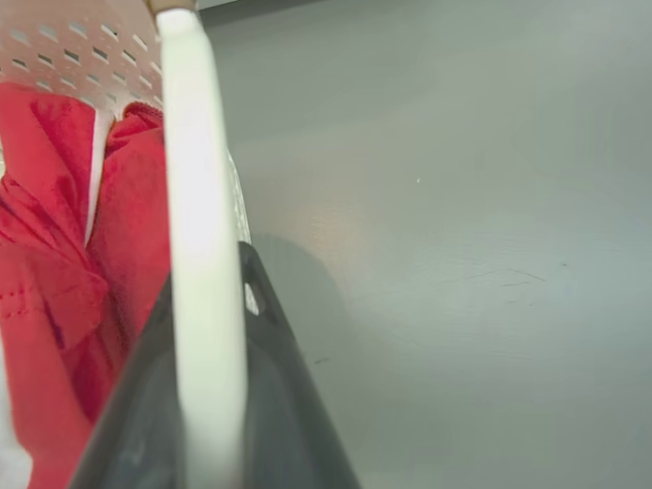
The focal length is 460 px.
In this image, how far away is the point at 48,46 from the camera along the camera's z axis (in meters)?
0.162

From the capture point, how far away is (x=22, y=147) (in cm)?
15.1

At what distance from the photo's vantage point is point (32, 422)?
116 mm

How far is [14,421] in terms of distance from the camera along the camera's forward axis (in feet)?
0.374

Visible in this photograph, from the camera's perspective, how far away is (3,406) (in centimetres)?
11.2
